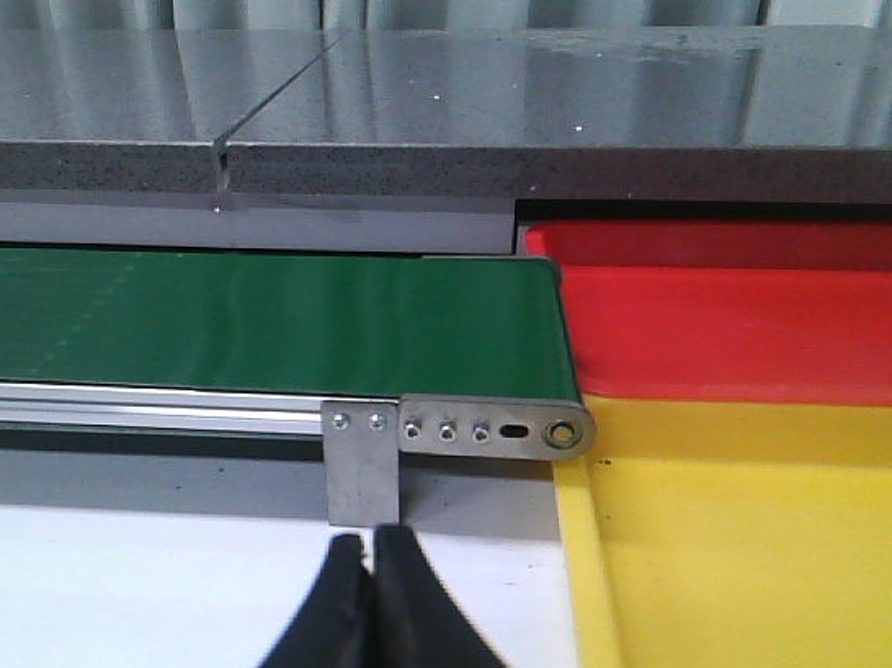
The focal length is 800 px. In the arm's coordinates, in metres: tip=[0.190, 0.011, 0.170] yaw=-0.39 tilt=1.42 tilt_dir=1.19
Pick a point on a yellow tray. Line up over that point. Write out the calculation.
Yellow tray: at (763, 588)
Spot straight below the gripper: below the picture
Offset right in the picture ≈ 0.146 m
Offset up in the picture ≈ 0.161 m
Picture right, in the arm's axes = (cos(yaw), sin(yaw)) = (cos(-0.39), sin(-0.39)) = (0.925, -0.380)
Picture up, in the arm's axes = (-sin(yaw), cos(yaw)) = (0.380, 0.925)
Move = offset right × picture right + offset up × picture up = 0.146 × (0.925, -0.380) + 0.161 × (0.380, 0.925) = (0.196, 0.093) m
Target = tip + move = (0.190, 0.011) + (0.196, 0.093) = (0.386, 0.104) m
Length of the move = √(0.196² + 0.093²) = 0.217 m
Already lined up (within 0.02 m)? 0.217 ≥ 0.02, so no
